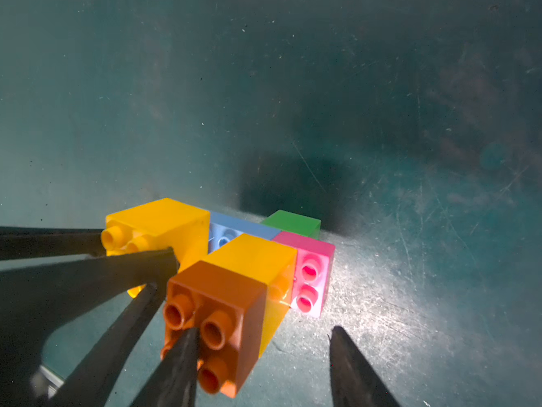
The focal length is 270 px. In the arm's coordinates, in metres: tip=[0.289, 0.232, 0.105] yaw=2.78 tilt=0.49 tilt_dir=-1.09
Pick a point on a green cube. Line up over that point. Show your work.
Green cube: pixel (293, 222)
Where the gripper would land: (257, 346)
Gap right in the picture ~ -0.006 m (as if seen from straight overhead; perspective puts the point's pixel right of the landing spot)
Gap up in the picture ~ 0.024 m
Picture right, in the arm's axes = (cos(yaw), sin(yaw)) = (cos(2.78), sin(2.78)) = (-0.935, 0.354)
Picture up, in the arm's axes = (-sin(yaw), cos(yaw)) = (-0.354, -0.935)
Move = gap right * picture right + gap up * picture up = -0.006 * (-0.935, 0.354) + 0.024 * (-0.354, -0.935) = (-0.003, -0.025) m
Goal = tip + move = (0.289, 0.232) + (-0.003, -0.025) = (0.286, 0.207) m
Length of the move = sqrt((-0.003)**2 + (-0.025)**2) = 0.025 m
Lined up to begin with (within 0.02 m)? 0.025 >= 0.02, so no
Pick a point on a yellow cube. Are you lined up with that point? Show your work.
Yellow cube: pixel (162, 224)
Where the gripper would land: (257, 346)
Gap right in the picture ~ -0.051 m
Gap up in the picture ~ 0.031 m
Picture right, in the arm's axes = (cos(yaw), sin(yaw)) = (cos(2.78), sin(2.78)) = (-0.935, 0.354)
Picture up, in the arm's axes = (-sin(yaw), cos(yaw)) = (-0.354, -0.935)
Move = gap right * picture right + gap up * picture up = -0.051 * (-0.935, 0.354) + 0.031 * (-0.354, -0.935) = (0.037, -0.047) m
Goal = tip + move = (0.289, 0.232) + (0.037, -0.047) = (0.326, 0.185) m
Length of the move = sqrt(0.037**2 + (-0.047)**2) = 0.060 m
Lined up (within 0.02 m)? 0.060 >= 0.02, so no
